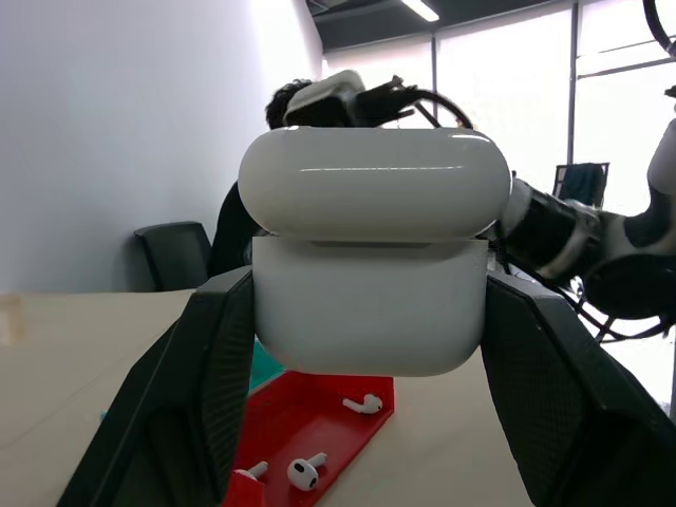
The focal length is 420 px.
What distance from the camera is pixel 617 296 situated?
318 millimetres

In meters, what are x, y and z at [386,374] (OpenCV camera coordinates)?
(0.011, 0.025, 0.089)

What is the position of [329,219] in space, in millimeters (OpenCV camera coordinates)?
(-1, -7, 77)

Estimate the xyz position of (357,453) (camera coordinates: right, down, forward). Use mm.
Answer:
(15, 141, 293)

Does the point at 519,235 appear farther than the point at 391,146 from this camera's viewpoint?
Yes

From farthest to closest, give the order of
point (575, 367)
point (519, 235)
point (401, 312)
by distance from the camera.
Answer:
point (519, 235) → point (401, 312) → point (575, 367)

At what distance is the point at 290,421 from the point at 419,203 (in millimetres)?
295

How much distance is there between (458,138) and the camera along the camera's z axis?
0.078m

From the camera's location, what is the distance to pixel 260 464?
0.875ft

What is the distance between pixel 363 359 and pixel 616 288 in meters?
0.310

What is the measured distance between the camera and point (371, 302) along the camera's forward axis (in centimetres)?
8.5

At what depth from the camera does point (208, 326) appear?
6.9cm

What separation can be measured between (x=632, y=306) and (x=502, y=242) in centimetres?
11.3

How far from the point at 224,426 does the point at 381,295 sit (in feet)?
0.124

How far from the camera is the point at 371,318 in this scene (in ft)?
0.279

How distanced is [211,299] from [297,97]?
0.212m

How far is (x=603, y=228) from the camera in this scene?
0.319 meters

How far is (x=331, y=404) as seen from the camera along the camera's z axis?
1.151 feet

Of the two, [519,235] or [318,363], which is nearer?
[318,363]

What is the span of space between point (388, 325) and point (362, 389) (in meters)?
0.284

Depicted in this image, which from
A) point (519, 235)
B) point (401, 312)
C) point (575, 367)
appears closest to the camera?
point (575, 367)

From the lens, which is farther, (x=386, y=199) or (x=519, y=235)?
(x=519, y=235)

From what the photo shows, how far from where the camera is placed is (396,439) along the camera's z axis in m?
0.312
